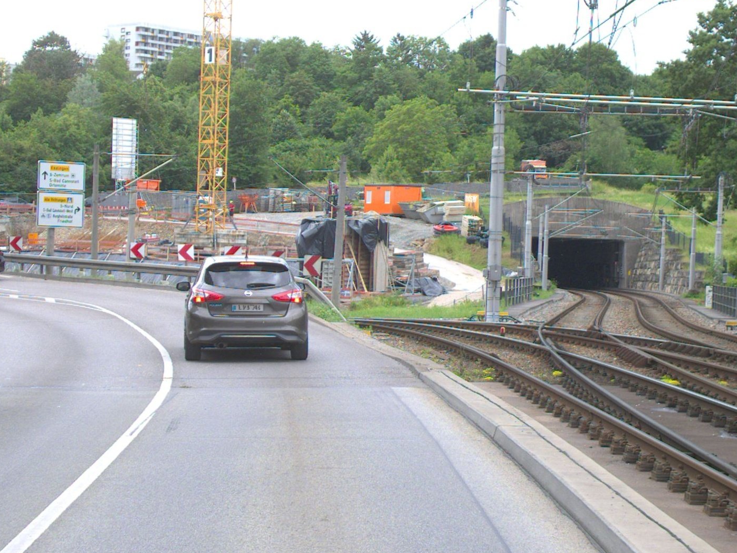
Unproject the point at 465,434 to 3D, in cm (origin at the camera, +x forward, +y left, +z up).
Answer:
(1579, -84, -136)

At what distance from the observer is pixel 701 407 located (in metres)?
19.4

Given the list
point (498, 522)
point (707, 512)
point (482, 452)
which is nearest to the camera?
point (498, 522)

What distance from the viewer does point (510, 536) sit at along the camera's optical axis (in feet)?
32.9

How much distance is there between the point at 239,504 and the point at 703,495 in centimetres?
310

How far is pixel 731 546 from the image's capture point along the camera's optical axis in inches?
404

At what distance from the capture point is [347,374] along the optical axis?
23.0 metres

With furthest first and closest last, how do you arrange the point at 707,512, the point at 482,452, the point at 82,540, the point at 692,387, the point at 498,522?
the point at 692,387
the point at 482,452
the point at 707,512
the point at 498,522
the point at 82,540

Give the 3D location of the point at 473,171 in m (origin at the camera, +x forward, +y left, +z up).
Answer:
(56.52, -3.28, 3.27)

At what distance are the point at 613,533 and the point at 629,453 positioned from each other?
5.20m

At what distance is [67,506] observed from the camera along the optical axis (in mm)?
10897

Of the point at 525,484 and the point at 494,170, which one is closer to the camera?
the point at 525,484

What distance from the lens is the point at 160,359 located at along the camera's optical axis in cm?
2613

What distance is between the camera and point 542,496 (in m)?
11.7

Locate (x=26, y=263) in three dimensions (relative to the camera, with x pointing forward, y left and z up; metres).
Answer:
(64.52, 12.23, 0.47)

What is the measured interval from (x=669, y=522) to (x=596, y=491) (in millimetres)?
1098

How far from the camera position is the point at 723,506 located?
11345mm

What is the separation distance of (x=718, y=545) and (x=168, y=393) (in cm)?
1066

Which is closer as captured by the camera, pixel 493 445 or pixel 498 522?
pixel 498 522

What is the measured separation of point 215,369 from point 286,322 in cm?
158

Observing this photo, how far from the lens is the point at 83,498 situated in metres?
11.2

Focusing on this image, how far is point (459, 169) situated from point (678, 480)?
43959 mm

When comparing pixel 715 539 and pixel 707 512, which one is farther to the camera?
pixel 707 512
